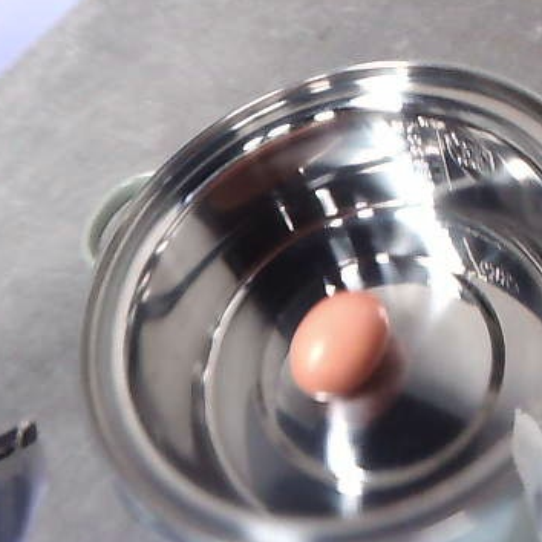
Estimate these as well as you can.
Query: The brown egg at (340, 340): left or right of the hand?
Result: Right.
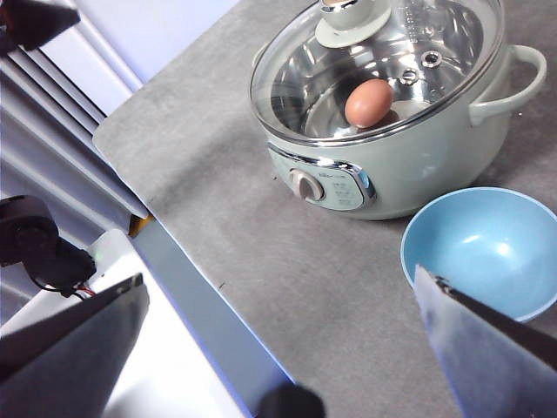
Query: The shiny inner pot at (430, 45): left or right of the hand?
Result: Right.
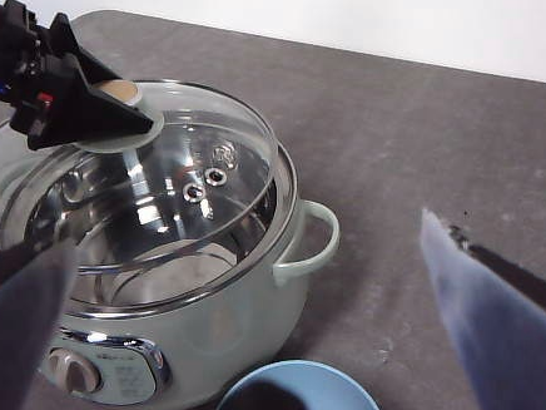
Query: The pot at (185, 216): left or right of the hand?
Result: Left.
